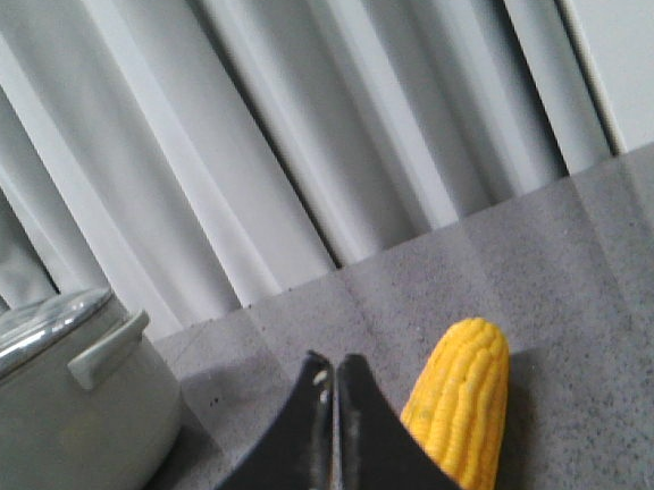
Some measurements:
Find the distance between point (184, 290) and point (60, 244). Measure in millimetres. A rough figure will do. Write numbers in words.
One hundred eighty-nine millimetres.

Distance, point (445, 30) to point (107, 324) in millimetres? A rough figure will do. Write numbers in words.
Four hundred eighty-five millimetres.

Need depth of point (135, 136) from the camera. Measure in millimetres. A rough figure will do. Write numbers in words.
Seven hundred fifty-five millimetres.

